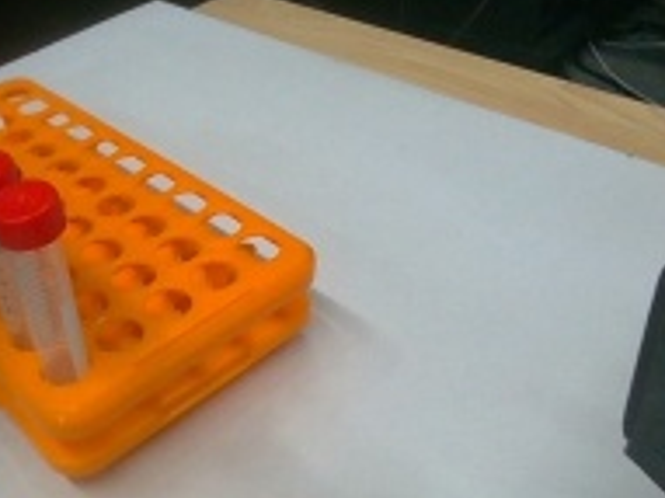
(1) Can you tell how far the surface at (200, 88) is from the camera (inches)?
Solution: 20.0 in.
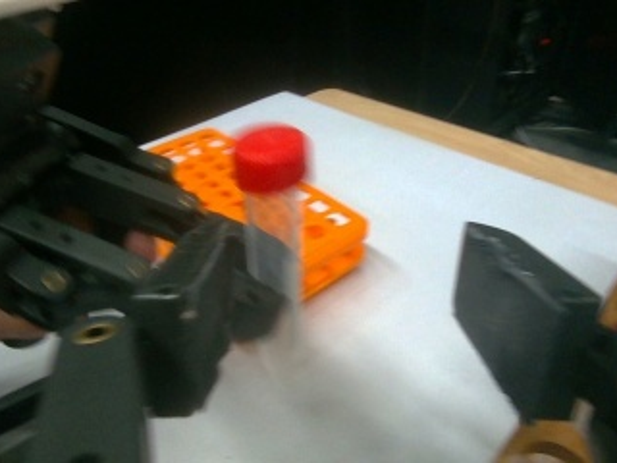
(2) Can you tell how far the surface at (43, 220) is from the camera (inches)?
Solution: 4.9 in.
